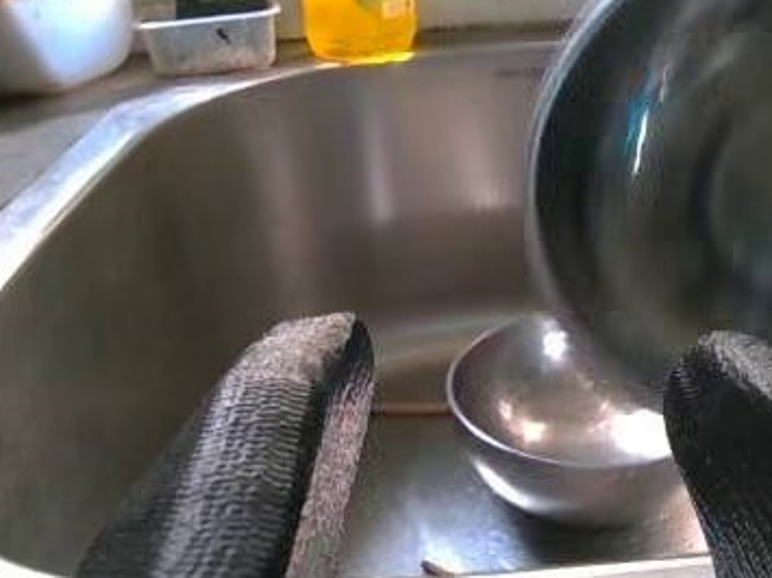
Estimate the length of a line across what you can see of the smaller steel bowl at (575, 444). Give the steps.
Actual size ≈ 12.9 cm
Opposite edges: (459, 358), (658, 506)
Apparent size = √((658 - 459)² + (506 - 358)²) = 248 px
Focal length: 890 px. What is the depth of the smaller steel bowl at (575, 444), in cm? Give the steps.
Distance = focal length × actual size / apparent size = 890 × 12.9 / 248 = 46.3 cm
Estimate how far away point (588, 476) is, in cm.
41.8
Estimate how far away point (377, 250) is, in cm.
57.1
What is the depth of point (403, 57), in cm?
55.7
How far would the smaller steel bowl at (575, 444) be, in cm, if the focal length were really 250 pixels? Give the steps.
Distance = focal length × actual size / apparent size = 250 × 12.9 / 248 = 13.0 cm
